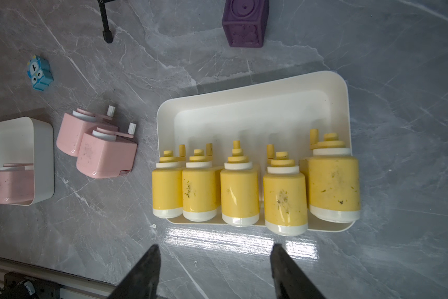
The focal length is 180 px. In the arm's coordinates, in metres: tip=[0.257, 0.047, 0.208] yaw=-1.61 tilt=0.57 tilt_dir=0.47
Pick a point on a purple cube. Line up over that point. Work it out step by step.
Purple cube: pixel (246, 13)
Spot straight below the gripper: (246, 204)
Error right in the picture ≈ -0.004 m
Error up in the picture ≈ 0.231 m
Picture right, in the arm's axes = (cos(yaw), sin(yaw)) = (cos(-1.61), sin(-1.61)) = (-0.039, -0.999)
Picture up, in the arm's axes = (-sin(yaw), cos(yaw)) = (0.999, -0.039)
Move = error right × picture right + error up × picture up = -0.004 × (-0.039, -0.999) + 0.231 × (0.999, -0.039) = (0.231, -0.005) m
New position = tip + move = (0.257, 0.047) + (0.231, -0.005) = (0.488, 0.042) m
Length of the move = √(0.231² + (-0.005)²) = 0.231 m
Lined up before moving (within 0.02 m)? 0.231 ≥ 0.02, so no
